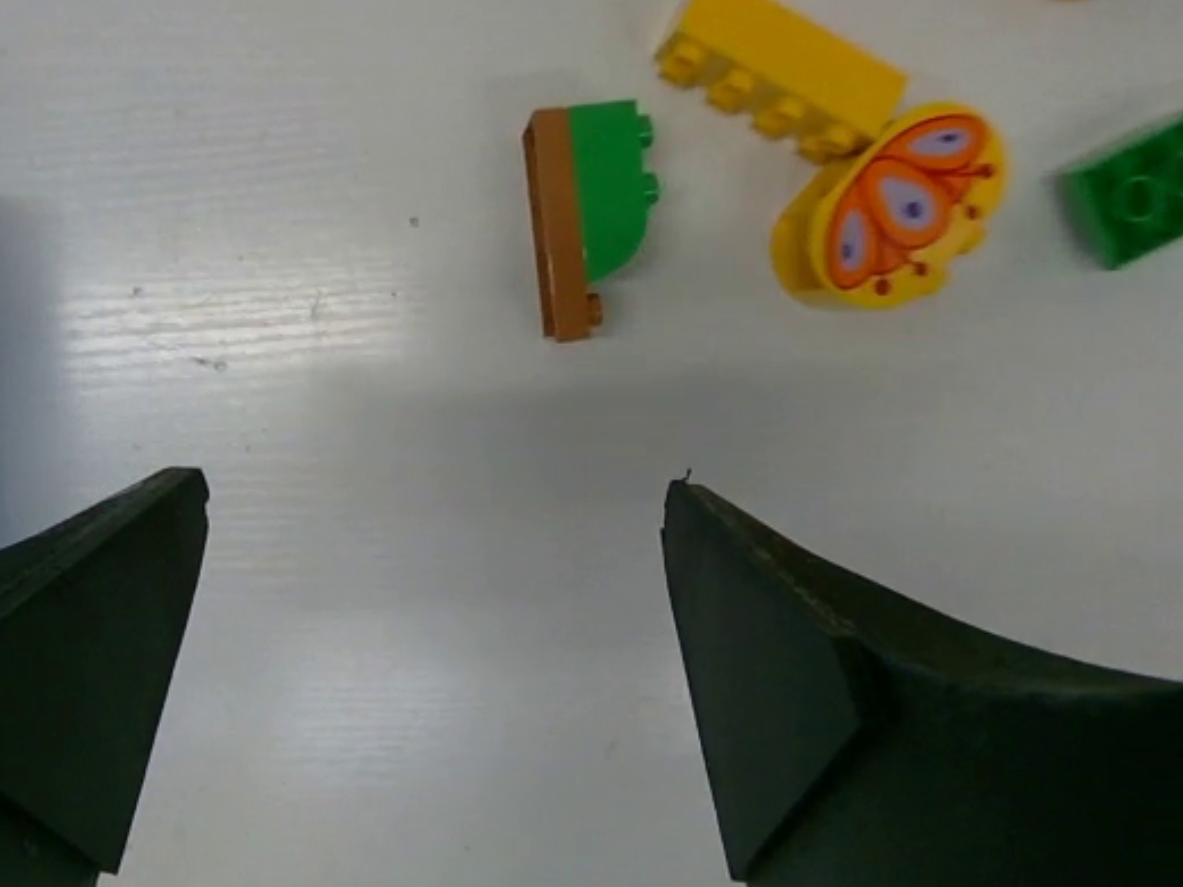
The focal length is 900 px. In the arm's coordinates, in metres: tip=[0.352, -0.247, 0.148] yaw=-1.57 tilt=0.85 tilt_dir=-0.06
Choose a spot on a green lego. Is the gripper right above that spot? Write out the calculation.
Green lego: pixel (1129, 196)
Going straight down, the gripper lands at: (420, 436)
Gap right in the image: about 0.206 m
Gap up in the image: about 0.072 m
Image right, in the arm's axes = (cos(yaw), sin(yaw)) = (cos(-1.57), sin(-1.57)) = (0.001, -1.000)
Image up, in the arm's axes = (-sin(yaw), cos(yaw)) = (1.000, 0.001)
Move = gap right * image right + gap up * image up = 0.206 * (0.001, -1.000) + 0.072 * (1.000, 0.001) = (0.072, -0.206) m
New position = tip + move = (0.352, -0.247) + (0.072, -0.206) = (0.424, -0.453) m
Length of the move = sqrt(0.072^2 + (-0.206)^2) = 0.218 m
Lined up (within 0.02 m)? 0.218 >= 0.02, so no
